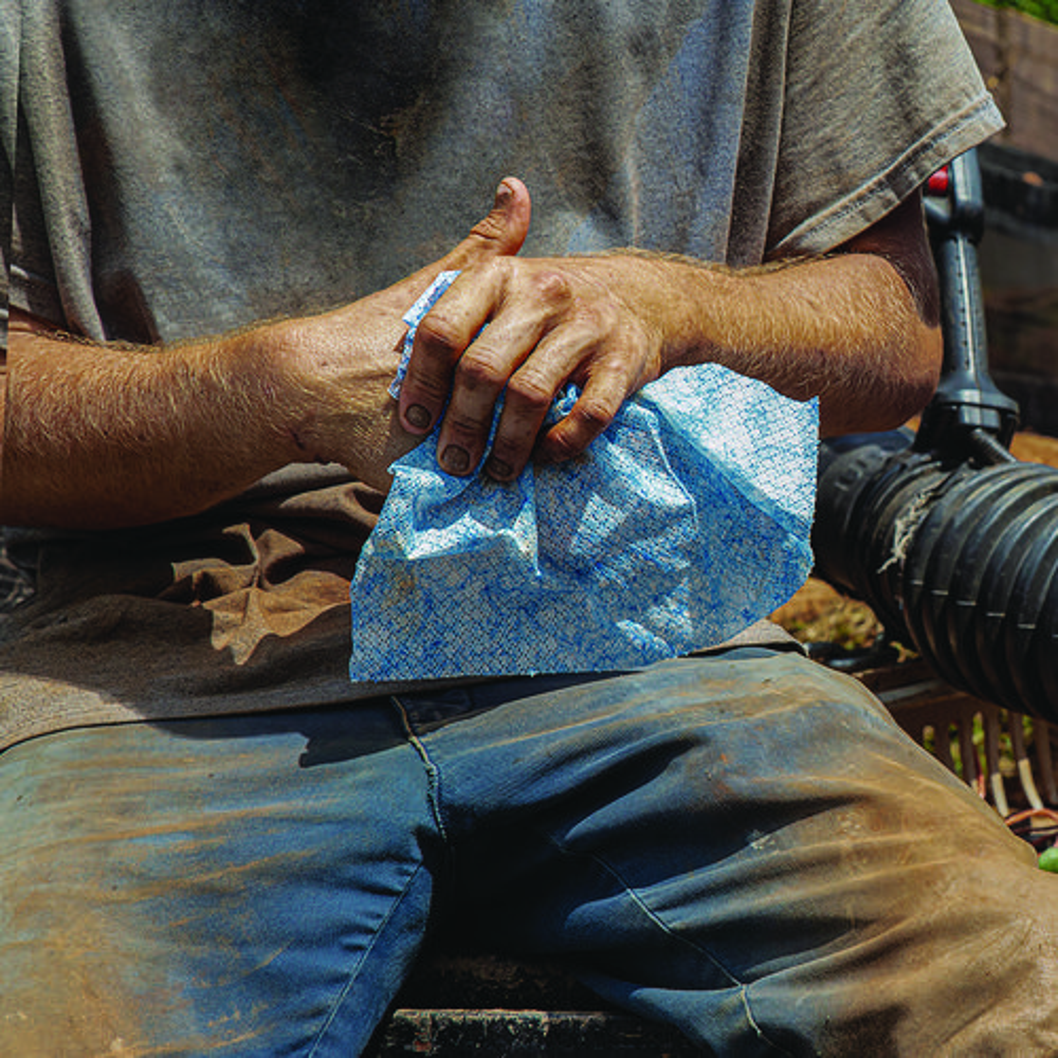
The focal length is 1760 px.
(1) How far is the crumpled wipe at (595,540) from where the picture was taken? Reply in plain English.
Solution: The distance between the lens and the crumpled wipe at (595,540) is 967 mm.
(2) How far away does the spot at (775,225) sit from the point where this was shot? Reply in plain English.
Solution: The estimated depth of the spot at (775,225) from the camera is 1267 mm.
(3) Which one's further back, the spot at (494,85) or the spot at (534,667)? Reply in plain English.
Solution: Comparing the spot at (494,85) with the spot at (534,667), the object at greater depth is the spot at (494,85).
